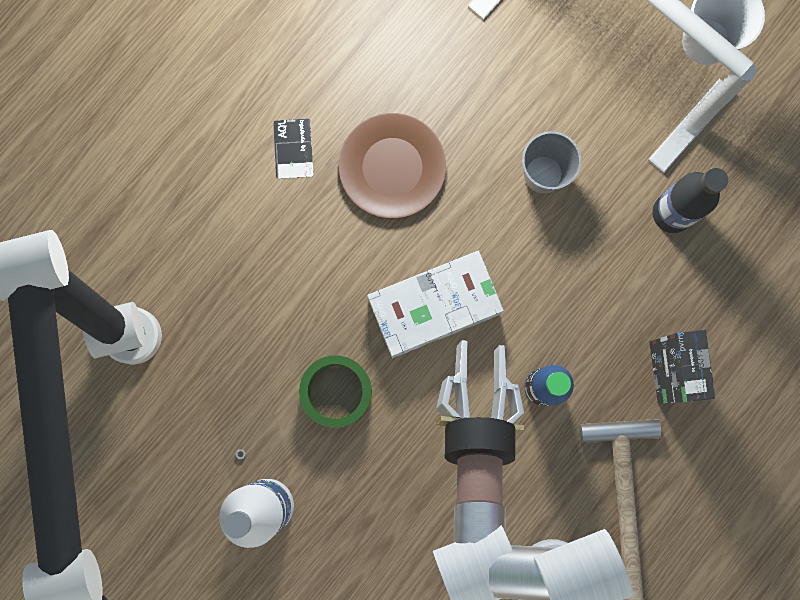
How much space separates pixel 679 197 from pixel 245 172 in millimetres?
616

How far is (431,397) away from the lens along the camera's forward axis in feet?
5.395

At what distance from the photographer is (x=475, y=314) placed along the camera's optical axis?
1.596 metres

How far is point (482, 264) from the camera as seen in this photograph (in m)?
1.603

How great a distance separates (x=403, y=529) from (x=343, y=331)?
0.960ft

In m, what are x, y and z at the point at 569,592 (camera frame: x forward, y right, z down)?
(1.189, 0.175, 0.301)

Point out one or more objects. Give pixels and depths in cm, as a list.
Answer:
- box (682, 367): 148.1 cm
- cup (550, 162): 167.5 cm

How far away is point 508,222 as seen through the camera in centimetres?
167.0

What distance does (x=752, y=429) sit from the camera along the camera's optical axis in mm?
1639

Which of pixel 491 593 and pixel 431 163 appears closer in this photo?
pixel 491 593

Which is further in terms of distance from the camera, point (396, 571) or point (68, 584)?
point (396, 571)

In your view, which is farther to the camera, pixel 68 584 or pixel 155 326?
pixel 155 326

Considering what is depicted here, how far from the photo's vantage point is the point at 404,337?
1593 millimetres

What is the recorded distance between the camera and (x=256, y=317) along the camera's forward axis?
1657 mm

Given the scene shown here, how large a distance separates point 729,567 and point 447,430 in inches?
21.46

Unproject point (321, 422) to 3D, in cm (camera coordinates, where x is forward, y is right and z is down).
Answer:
(159.3, -10.8, 16.9)

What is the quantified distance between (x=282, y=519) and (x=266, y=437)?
0.186 m

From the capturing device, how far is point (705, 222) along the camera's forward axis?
1670 millimetres
